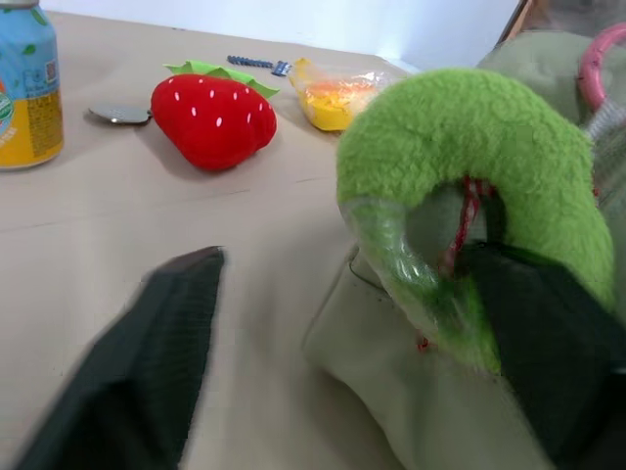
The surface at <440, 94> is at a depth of 8.7cm.
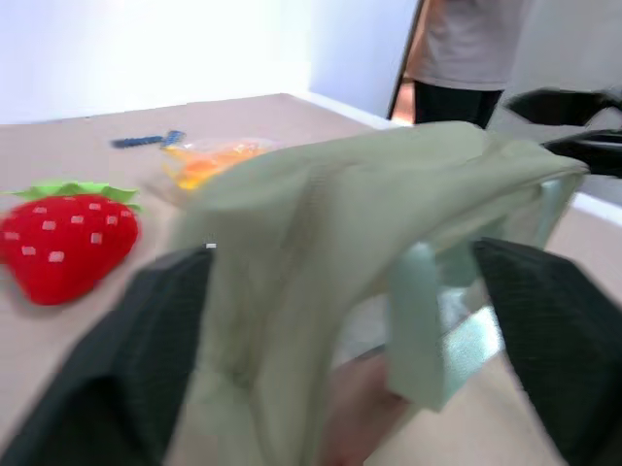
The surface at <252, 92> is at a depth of 80.1cm.
